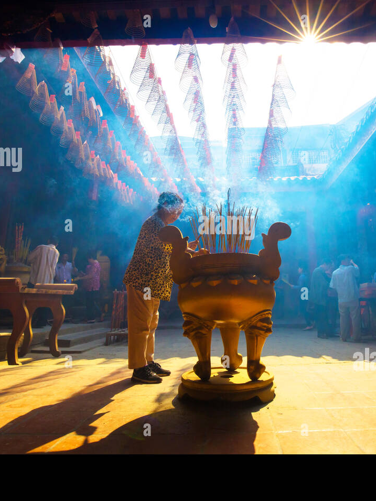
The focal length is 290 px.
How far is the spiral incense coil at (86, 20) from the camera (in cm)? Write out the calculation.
Endpoints: (73, 15), (96, 15)
Actual span ~ 29.3 cm
Span in pixels = 96 - 73 = 23 px
Depth = focal length * actual span / span in pixels = 290 * 29.3 / 23 = 369.4 cm
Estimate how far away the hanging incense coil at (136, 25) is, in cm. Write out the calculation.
Endpoints: (135, 9), (135, 38)
Actual span ~ 36.5 cm
Span in pixels = 38 - 9 = 29 px
Depth = focal length * actual span / span in pixels = 290 * 36.5 / 29 = 365.0 cm
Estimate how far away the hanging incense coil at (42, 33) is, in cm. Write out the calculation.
Endpoints: (43, 22), (43, 45)
Actual span ~ 30.4 cm
Span in pixels = 45 - 22 = 23 px
Depth = focal length * actual span / span in pixels = 290 * 30.4 / 23 = 383.3 cm
